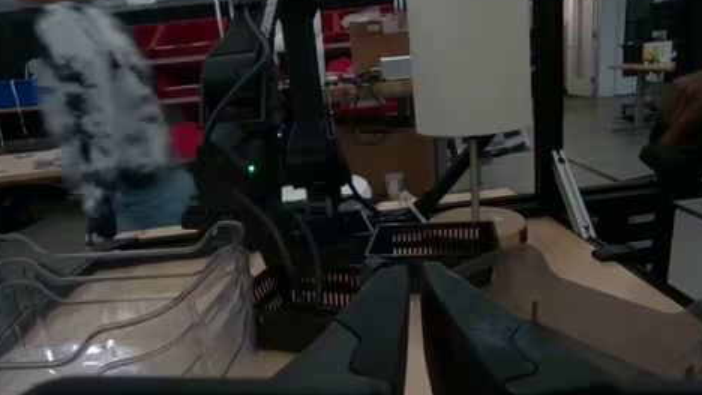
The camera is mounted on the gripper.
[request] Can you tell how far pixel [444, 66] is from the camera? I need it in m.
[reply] Approximately 0.621 m
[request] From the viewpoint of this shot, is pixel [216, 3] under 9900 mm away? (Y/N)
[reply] Y
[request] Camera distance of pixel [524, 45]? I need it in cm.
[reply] Approximately 60.9 cm
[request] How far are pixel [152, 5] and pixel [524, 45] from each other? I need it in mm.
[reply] Approximately 4609 mm
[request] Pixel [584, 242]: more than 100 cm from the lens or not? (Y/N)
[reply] N
